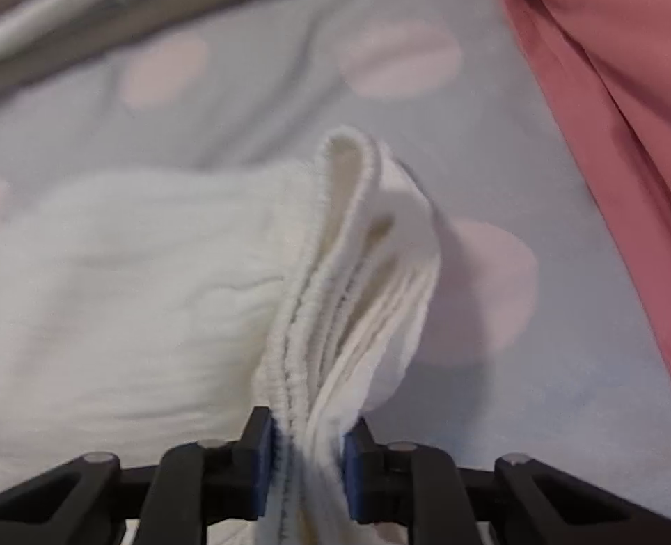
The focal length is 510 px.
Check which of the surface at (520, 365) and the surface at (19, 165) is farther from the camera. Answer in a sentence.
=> Between the surface at (520, 365) and the surface at (19, 165), the one lying at greater depth is the surface at (19, 165).
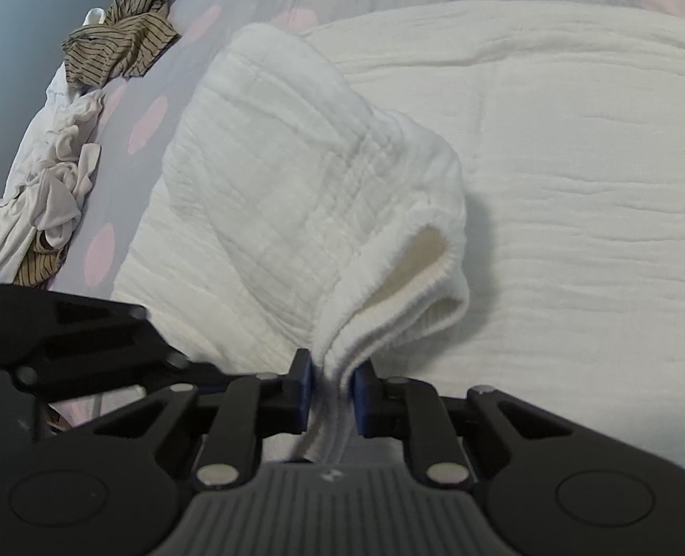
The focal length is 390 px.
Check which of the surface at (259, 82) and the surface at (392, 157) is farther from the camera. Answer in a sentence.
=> Between the surface at (259, 82) and the surface at (392, 157), the one lying at greater depth is the surface at (259, 82).
